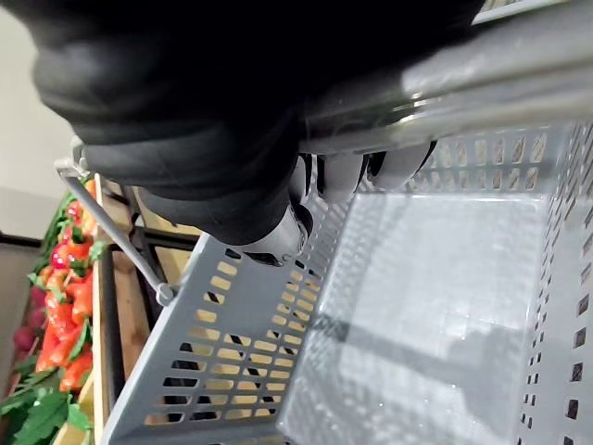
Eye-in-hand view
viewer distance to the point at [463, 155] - 10 in.
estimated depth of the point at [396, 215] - 13 in.
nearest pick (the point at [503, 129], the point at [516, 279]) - The point at [503, 129].
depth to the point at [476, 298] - 10 in.
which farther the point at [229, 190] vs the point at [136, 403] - The point at [136, 403].
